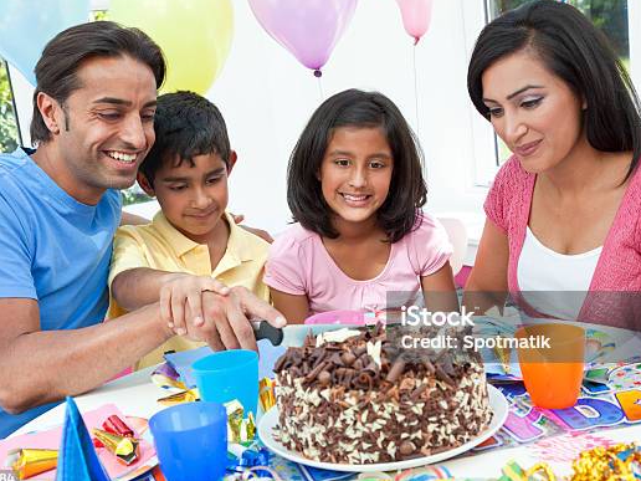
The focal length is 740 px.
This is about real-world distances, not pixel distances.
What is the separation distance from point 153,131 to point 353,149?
48 centimetres

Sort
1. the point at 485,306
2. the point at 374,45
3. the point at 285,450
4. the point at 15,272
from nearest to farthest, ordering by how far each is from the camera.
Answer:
1. the point at 285,450
2. the point at 15,272
3. the point at 485,306
4. the point at 374,45

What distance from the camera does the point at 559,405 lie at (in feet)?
3.35

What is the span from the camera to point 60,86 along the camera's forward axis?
1565 millimetres

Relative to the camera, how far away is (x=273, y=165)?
4074 millimetres

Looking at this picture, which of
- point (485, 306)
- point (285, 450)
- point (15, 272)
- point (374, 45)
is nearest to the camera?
point (285, 450)

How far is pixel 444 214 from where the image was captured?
3.44 metres

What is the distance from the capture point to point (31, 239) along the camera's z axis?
4.89 feet

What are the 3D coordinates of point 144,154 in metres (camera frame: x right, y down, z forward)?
(-0.40, -0.19, 1.66)

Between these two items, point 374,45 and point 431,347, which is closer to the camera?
point 431,347

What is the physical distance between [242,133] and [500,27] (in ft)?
8.22

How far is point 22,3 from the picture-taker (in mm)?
2190

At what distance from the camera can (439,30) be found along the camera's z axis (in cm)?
339

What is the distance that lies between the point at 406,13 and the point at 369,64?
33.5 inches

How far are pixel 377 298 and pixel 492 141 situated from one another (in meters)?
1.91

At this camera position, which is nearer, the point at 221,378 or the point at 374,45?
the point at 221,378

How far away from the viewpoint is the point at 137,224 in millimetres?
2012

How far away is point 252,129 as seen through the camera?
13.0 ft

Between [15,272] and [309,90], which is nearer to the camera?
[15,272]

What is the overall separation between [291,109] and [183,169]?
2.26 meters

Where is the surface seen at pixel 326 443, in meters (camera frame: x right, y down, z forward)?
(0.01, 0.25, 0.89)

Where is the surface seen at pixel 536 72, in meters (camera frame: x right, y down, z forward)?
(0.44, -0.34, 1.52)

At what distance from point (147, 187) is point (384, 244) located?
62 centimetres
